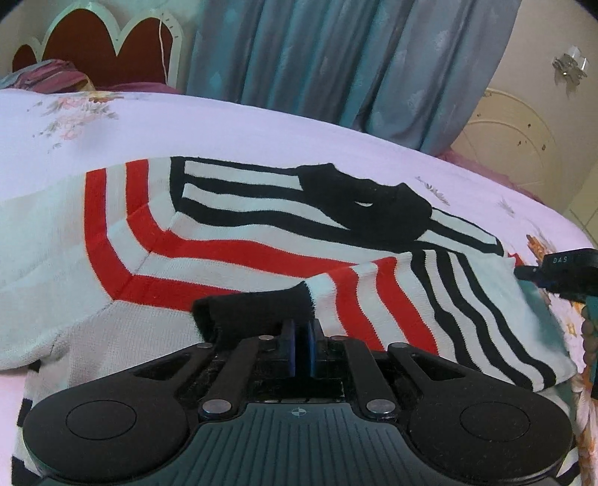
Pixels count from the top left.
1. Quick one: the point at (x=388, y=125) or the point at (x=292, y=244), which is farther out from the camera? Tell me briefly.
The point at (x=388, y=125), it's more distant.
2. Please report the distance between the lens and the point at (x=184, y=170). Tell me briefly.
About 22.6 cm.
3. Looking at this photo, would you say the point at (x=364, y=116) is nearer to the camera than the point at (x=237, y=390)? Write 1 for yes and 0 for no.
0
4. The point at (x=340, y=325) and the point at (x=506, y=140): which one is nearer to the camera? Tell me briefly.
The point at (x=340, y=325) is in front.
